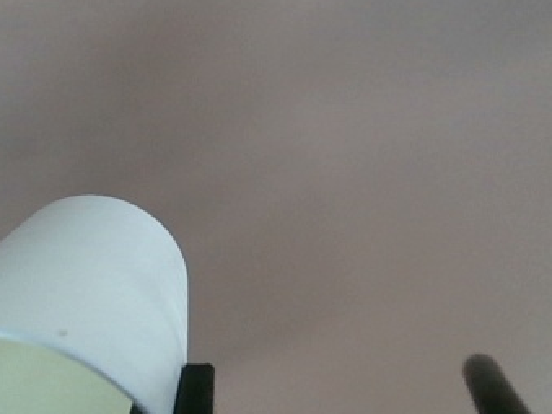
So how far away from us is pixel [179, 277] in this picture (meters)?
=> 0.184 m
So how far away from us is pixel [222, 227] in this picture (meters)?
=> 0.381 m
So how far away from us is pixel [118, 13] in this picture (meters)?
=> 0.320 m
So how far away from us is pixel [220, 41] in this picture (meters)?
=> 0.332 m
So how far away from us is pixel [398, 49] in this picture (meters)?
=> 0.343 m
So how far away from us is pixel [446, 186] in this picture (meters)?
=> 0.382 m
